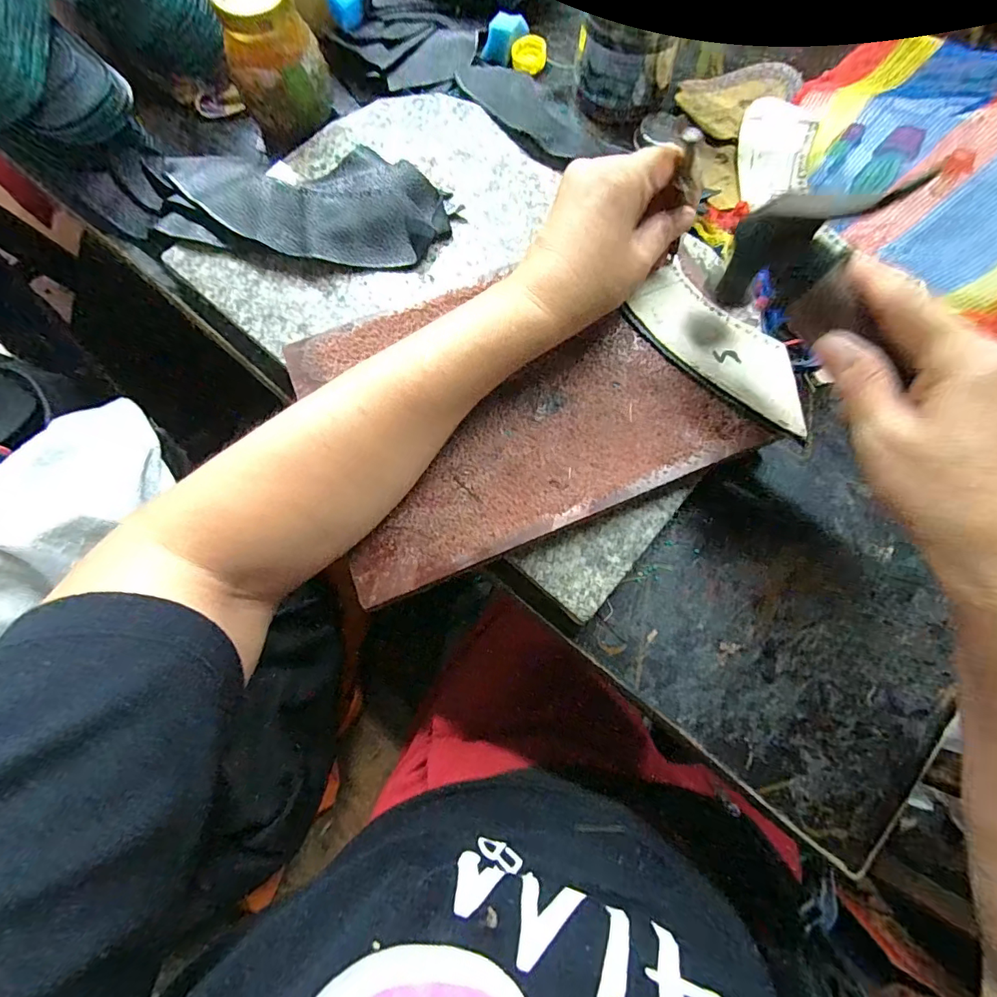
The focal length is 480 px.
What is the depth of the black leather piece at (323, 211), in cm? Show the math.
Edge pixels: (176, 193), (443, 195)
Physical span ≈ 19.7 cm
Span in the image = √((443 − 176)² + (195 − 193)²) = 267 px
Distance = focal length × physical span / span in the image = 480 × 19.7 / 267 = 35.4 cm
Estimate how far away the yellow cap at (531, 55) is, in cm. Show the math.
Edge pixels: (531, 33), (531, 76)
Physical span ≈ 3.9 cm
Span in the image = 76 − 33 = 43 px
Distance = focal length × physical span / span in the image = 480 × 3.9 / 43 = 43.5 cm
